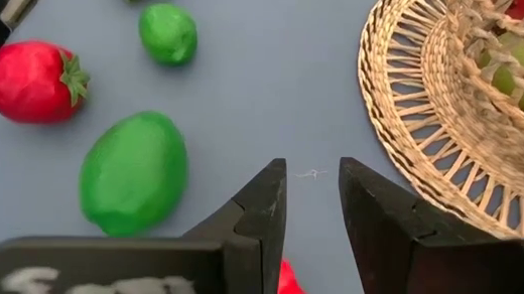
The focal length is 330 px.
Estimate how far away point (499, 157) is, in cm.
28.4
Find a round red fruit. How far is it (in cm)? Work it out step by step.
Location: (35, 81)
Endpoints: (35, 41), (35, 123)
Size in pixels = 123 - 41 = 82 px
Real size ≈ 6.1 cm
Distance = focal length · real size / size in pixels = 330 · 6.1 / 82 = 24.5 cm
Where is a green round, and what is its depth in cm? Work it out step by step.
Location: (165, 23)
Endpoints: (168, 4), (168, 63)
Size in pixels = 63 - 4 = 59 px
Real size ≈ 5.4 cm
Distance = focal length · real size / size in pixels = 330 · 5.4 / 59 = 30.2 cm
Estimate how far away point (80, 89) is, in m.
0.261
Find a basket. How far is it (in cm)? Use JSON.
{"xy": [468, 128], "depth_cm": 29.6}
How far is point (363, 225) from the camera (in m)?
0.082
